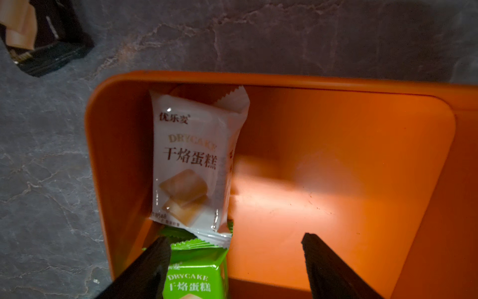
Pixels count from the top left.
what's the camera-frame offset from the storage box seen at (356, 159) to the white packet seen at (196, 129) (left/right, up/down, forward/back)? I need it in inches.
left 3.9 inches, then up 0.6 inches, then back 0.9 inches

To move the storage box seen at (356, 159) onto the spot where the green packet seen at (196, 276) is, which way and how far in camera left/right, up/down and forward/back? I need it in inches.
left 4.1 inches, then down 2.9 inches, then forward 0.0 inches

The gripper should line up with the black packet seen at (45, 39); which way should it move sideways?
left

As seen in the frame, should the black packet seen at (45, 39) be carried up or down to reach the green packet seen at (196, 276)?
down

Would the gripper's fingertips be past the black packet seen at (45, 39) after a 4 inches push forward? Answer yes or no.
yes

